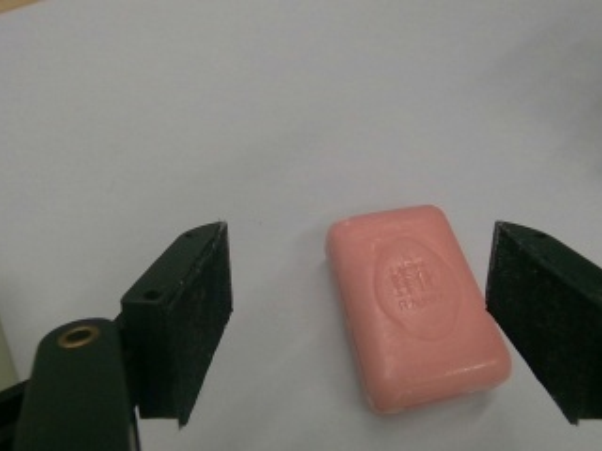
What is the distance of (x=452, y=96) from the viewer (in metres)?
0.253

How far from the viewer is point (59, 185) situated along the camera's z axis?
0.707 feet

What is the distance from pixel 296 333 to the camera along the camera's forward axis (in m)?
0.173

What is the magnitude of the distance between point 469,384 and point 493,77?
0.688ft

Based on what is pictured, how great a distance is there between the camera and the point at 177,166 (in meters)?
0.222

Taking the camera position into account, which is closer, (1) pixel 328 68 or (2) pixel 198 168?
(2) pixel 198 168

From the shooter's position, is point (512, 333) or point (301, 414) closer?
point (512, 333)

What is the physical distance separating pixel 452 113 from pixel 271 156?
114 millimetres

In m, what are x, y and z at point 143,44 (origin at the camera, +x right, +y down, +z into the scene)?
(-0.107, -0.124, 0.281)

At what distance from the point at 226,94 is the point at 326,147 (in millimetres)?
74

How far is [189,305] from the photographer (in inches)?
3.01

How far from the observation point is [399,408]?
0.139 metres

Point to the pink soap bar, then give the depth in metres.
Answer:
(416, 307), 0.149 metres

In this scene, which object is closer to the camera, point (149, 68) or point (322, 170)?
point (322, 170)

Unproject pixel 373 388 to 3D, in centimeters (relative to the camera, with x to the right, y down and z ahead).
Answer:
(2.5, 5.6, 14.0)

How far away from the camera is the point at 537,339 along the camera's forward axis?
0.081m

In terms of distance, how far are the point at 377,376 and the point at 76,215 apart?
163 mm

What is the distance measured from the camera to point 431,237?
16.5cm
